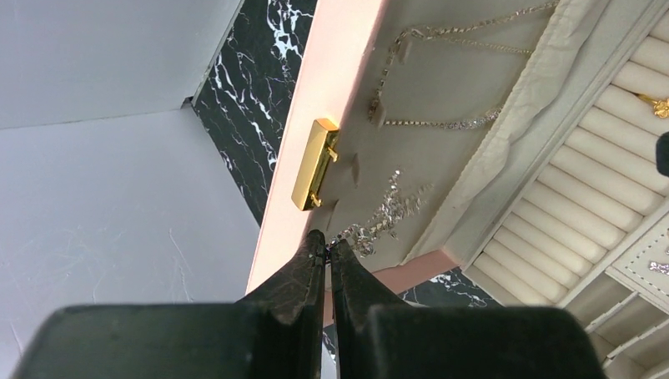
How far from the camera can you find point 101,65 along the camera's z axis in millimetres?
491

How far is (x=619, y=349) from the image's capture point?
22.2cm

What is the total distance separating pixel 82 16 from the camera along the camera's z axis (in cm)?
41.5

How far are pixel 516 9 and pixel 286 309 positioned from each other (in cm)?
15.5

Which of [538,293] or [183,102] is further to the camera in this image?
[183,102]

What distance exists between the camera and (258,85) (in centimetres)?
50.9

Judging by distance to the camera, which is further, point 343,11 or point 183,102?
point 183,102

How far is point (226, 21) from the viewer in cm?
51.5

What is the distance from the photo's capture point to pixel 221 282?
573 millimetres

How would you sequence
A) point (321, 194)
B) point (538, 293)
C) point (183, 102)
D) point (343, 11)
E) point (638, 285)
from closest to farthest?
point (343, 11)
point (321, 194)
point (638, 285)
point (538, 293)
point (183, 102)

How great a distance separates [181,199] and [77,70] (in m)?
0.231

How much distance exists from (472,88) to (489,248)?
14.6cm

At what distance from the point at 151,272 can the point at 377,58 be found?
1.692 feet

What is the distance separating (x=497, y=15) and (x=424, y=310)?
6.01 inches

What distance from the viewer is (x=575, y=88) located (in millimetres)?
208

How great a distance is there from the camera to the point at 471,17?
0.456 feet

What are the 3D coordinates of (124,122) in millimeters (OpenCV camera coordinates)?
(-357, -114, 609)

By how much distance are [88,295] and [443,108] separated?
50.8 centimetres

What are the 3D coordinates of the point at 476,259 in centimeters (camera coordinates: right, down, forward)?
(11.0, 5.4, 27.8)

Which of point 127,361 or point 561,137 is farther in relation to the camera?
point 561,137

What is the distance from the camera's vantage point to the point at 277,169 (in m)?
0.139

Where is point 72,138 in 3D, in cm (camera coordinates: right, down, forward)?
(-40.1, -7.7, 54.7)

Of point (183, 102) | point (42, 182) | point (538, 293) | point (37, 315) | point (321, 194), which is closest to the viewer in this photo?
point (321, 194)
